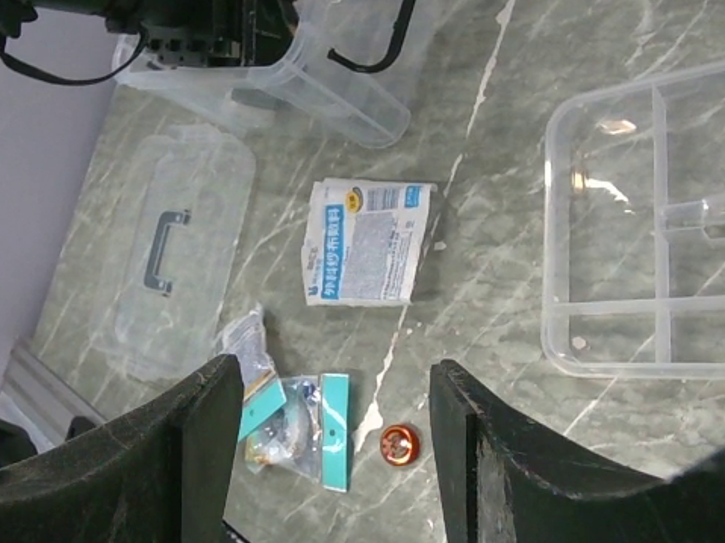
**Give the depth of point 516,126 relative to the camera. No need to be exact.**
approximately 0.38m

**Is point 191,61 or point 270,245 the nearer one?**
point 191,61

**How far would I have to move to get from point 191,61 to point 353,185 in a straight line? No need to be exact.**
approximately 0.13m

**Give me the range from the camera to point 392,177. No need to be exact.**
approximately 0.43m

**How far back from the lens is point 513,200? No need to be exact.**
approximately 0.37m

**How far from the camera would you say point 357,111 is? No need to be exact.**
approximately 0.39m

